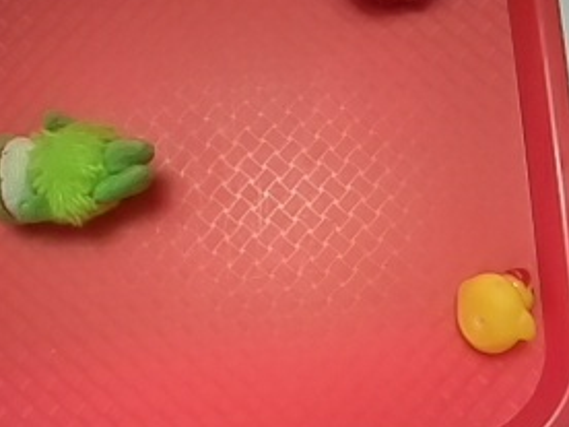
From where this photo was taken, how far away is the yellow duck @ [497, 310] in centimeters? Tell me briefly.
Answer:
The camera is 27.8 centimetres from the yellow duck @ [497, 310].
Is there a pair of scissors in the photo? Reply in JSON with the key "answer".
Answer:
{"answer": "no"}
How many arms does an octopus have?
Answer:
An octopus has eight arms.
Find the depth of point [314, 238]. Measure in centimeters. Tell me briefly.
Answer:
Depth: 30.4 centimetres.
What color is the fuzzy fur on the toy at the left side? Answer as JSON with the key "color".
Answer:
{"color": "green"}
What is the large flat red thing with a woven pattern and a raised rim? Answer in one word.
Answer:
Tray
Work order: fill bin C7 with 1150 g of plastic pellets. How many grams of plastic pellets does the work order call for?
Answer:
The work order calls for 1150 g of plastic pellets.
